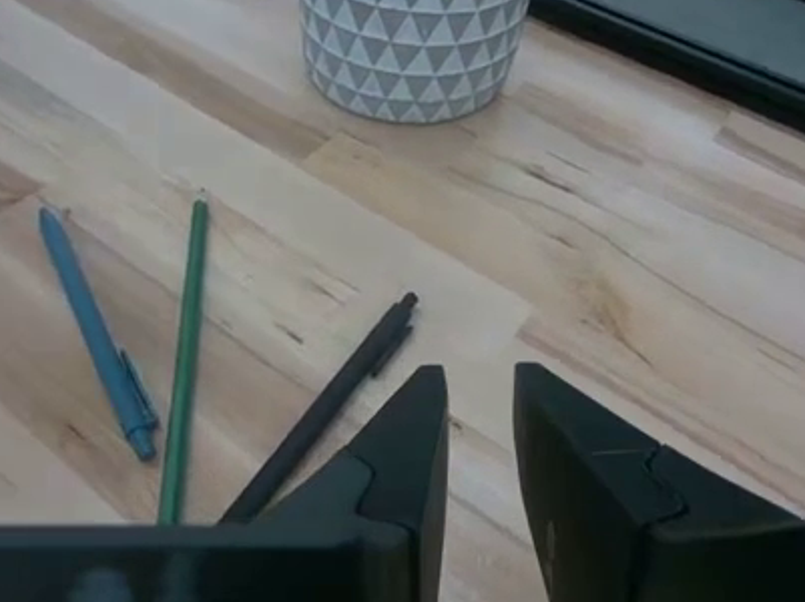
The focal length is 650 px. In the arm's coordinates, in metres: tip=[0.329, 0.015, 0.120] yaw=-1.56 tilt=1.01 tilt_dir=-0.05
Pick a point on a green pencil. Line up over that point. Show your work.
Green pencil: at (195, 273)
Spot straight below the gripper: (407, 580)
Error right in the picture ≈ -0.099 m
Error up in the picture ≈ 0.128 m
Picture right, in the arm's axes = (cos(yaw), sin(yaw)) = (cos(-1.56), sin(-1.56)) = (0.011, -1.000)
Picture up, in the arm's axes = (-sin(yaw), cos(yaw)) = (1.000, 0.011)
Move = error right × picture right + error up × picture up = -0.099 × (0.011, -1.000) + 0.128 × (1.000, 0.011) = (0.127, 0.100) m
Goal = tip + move = (0.329, 0.015) + (0.127, 0.100) = (0.456, 0.115) m
Distance to move = √(0.127² + 0.100²) = 0.162 m
Lined up already (within 0.02 m)? 0.162 ≥ 0.02, so no
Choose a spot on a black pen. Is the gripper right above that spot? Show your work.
Black pen: at (390, 332)
Spot straight below the gripper: (407, 580)
Error right in the picture ≈ -0.009 m
Error up in the picture ≈ 0.098 m
Picture right, in the arm's axes = (cos(yaw), sin(yaw)) = (cos(-1.56), sin(-1.56)) = (0.011, -1.000)
Picture up, in the arm's axes = (-sin(yaw), cos(yaw)) = (1.000, 0.011)
Move = error right × picture right + error up × picture up = -0.009 × (0.011, -1.000) + 0.098 × (1.000, 0.011) = (0.098, 0.010) m
Goal = tip + move = (0.329, 0.015) + (0.098, 0.010) = (0.427, 0.025) m
Distance to move = √(0.098² + 0.010²) = 0.099 m
Lined up (within 0.02 m)? 0.099 ≥ 0.02, so no
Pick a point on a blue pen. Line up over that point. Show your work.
Blue pen: at (119, 374)
Spot straight below the gripper: (407, 580)
Error right in the picture ≈ -0.117 m
Error up in the picture ≈ 0.073 m
Picture right, in the arm's axes = (cos(yaw), sin(yaw)) = (cos(-1.56), sin(-1.56)) = (0.011, -1.000)
Picture up, in the arm's axes = (-sin(yaw), cos(yaw)) = (1.000, 0.011)
Move = error right × picture right + error up × picture up = -0.117 × (0.011, -1.000) + 0.073 × (1.000, 0.011) = (0.072, 0.118) m
Goal = tip + move = (0.329, 0.015) + (0.072, 0.118) = (0.401, 0.133) m
Distance to move = √(0.072² + 0.118²) = 0.138 m
Lined up already (within 0.02 m)? 0.138 ≥ 0.02, so no
